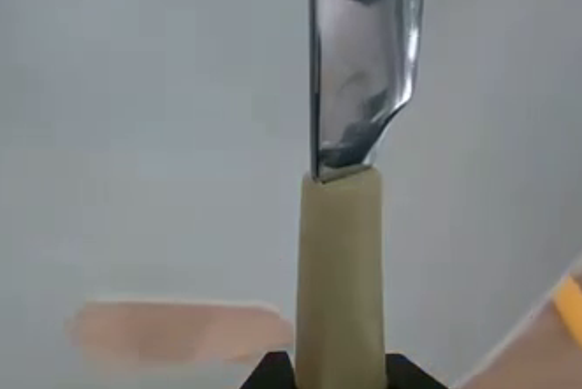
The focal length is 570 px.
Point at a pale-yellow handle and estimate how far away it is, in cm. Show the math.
Position in the image: (340, 324)
Endpoints: (296, 378), (384, 377)
Span in pixels = √((384 - 296)² + (378 - 377)²) = 88 px
Real span ≈ 1.4 cm
Depth = focal length × real span / span in pixels = 570 × 1.4 / 88 = 9.1 cm
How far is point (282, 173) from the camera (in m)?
0.183
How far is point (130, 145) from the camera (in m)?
0.165
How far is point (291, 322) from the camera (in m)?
0.249
